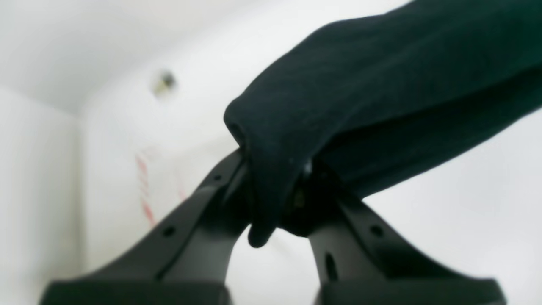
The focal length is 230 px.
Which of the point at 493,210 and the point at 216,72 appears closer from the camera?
the point at 493,210

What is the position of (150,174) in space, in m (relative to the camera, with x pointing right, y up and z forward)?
(-0.238, -0.038, 0.438)

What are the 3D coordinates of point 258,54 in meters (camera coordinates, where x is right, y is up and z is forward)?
(-0.033, 0.189, 0.435)

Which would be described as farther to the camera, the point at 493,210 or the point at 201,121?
the point at 201,121

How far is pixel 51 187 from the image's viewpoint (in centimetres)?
47.5

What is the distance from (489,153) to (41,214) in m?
0.744

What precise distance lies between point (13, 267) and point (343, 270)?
1.943 ft

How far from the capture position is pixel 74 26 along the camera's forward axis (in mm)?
423

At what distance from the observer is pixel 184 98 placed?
0.465m

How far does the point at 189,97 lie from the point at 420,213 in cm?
43.6

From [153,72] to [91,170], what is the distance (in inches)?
10.16

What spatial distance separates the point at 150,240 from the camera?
0.059 meters

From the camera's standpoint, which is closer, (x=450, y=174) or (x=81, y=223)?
(x=450, y=174)

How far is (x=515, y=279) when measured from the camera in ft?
0.754

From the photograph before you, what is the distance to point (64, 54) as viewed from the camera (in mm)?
456

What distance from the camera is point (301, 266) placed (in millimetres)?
308

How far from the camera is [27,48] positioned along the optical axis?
1.386ft

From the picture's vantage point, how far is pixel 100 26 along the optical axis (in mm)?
439

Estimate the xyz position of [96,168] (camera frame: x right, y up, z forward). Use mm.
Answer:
(-392, -31, 501)

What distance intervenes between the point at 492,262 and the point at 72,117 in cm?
83.5

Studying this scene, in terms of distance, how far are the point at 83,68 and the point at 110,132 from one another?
14.8cm
